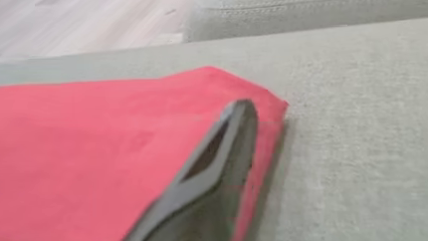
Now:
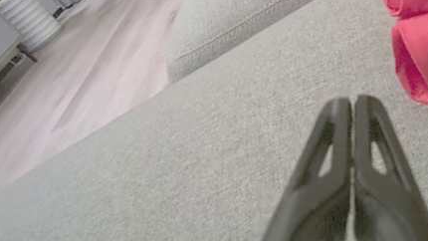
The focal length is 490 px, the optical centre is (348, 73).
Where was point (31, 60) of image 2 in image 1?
out of view
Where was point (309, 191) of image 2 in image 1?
on the gripper
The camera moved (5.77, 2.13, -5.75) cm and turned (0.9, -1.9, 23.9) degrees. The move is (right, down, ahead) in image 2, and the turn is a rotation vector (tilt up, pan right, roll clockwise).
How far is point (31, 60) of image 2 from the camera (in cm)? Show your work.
In image 1: out of view, so can't triangulate
Estimated depth ≈ 289.4 cm
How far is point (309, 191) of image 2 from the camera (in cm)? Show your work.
In image 1: it moves with the camera, so can't triangulate
Estimated depth ≈ 7.9 cm
